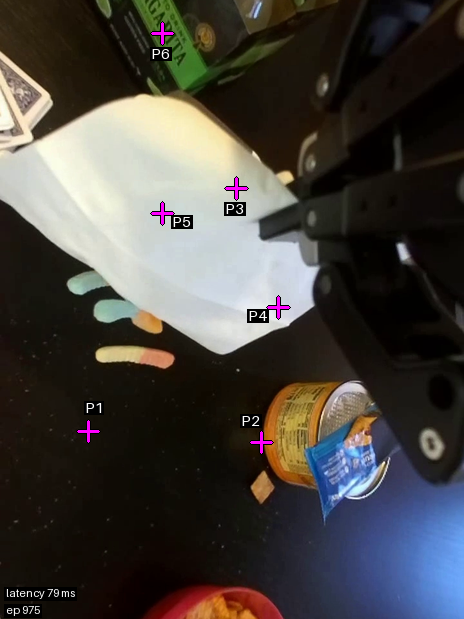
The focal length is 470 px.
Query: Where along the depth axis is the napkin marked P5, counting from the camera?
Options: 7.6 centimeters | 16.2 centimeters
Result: 16.2 centimeters
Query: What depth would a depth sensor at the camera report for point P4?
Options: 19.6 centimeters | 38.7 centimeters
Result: 19.6 centimeters
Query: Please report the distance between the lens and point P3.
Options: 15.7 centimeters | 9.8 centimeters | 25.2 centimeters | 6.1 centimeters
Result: 15.7 centimeters
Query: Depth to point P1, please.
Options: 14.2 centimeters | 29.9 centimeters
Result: 29.9 centimeters
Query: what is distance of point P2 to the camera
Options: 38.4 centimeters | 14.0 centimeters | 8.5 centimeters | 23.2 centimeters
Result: 38.4 centimeters
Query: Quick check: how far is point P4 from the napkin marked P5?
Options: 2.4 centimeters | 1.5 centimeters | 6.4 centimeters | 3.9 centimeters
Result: 6.4 centimeters
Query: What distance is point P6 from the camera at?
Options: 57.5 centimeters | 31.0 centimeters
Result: 31.0 centimeters
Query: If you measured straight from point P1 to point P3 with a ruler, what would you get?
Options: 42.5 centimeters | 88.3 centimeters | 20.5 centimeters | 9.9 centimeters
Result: 20.5 centimeters
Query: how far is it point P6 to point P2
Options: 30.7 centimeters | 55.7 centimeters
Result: 30.7 centimeters
